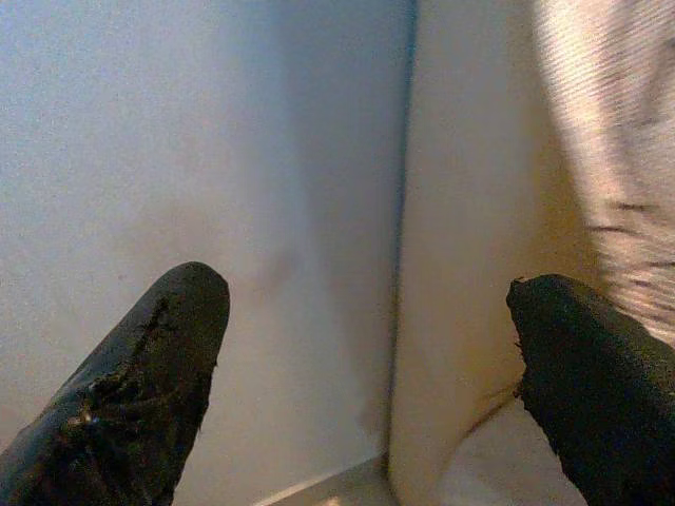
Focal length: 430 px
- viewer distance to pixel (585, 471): 7 centimeters.
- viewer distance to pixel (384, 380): 56 centimeters.
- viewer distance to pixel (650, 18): 11 centimeters.
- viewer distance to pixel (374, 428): 64 centimeters.
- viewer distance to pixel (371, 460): 71 centimeters.
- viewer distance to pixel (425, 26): 27 centimeters.
